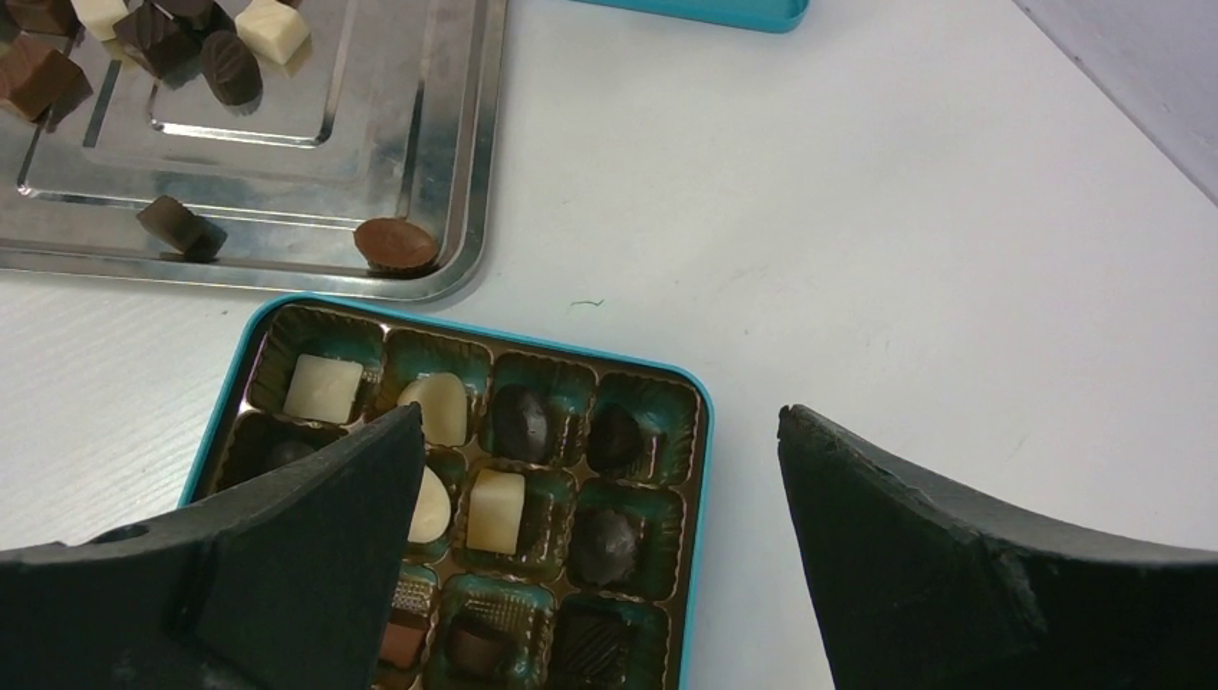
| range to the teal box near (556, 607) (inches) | 10 |
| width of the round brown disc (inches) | 1 |
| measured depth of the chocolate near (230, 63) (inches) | 12 |
